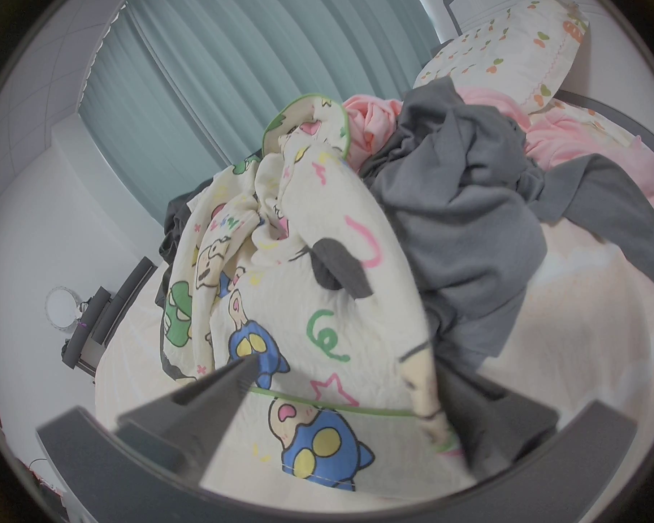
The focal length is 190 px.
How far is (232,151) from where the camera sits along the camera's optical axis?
1252 millimetres

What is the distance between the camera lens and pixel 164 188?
157.8 centimetres

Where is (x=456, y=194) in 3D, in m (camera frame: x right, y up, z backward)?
(0.056, 0.029, -0.068)

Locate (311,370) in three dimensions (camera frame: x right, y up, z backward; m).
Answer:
(-0.007, -0.050, -0.078)

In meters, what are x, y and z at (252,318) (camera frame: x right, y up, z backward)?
(-0.040, -0.030, -0.094)

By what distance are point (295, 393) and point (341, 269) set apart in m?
0.066

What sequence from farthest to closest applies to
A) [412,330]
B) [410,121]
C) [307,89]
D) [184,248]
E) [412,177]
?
1. [307,89]
2. [184,248]
3. [410,121]
4. [412,177]
5. [412,330]

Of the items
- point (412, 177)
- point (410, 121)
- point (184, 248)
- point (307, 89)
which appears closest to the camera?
point (412, 177)

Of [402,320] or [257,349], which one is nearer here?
[402,320]

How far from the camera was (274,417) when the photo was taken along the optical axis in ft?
0.254

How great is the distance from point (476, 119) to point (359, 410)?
0.522ft

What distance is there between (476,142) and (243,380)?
0.527 feet

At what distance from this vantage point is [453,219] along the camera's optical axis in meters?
0.070

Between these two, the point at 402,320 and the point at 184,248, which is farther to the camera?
the point at 184,248

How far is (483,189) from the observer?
61 millimetres

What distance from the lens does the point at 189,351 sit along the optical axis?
117mm

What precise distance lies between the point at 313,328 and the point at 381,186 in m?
0.081

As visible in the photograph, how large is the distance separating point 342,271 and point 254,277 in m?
0.053

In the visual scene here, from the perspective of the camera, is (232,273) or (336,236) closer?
(336,236)

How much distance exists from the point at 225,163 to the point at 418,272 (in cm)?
173.2

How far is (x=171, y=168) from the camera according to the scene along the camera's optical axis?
4.551 feet

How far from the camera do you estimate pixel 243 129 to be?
111.2 cm

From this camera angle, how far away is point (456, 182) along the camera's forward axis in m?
0.068
